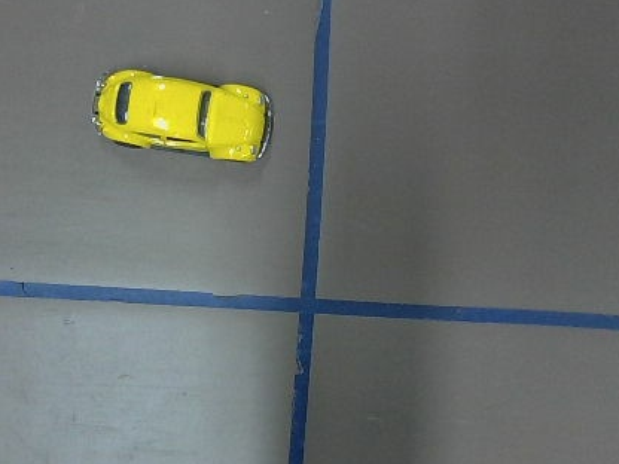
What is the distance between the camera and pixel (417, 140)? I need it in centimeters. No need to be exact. 46 centimeters.
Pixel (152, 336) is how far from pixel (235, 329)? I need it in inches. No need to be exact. 2 inches.
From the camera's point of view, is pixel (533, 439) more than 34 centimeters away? Yes.
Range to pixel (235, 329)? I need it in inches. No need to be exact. 18 inches.
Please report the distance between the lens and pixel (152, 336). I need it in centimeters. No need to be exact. 46 centimeters.
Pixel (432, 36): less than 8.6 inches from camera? No.
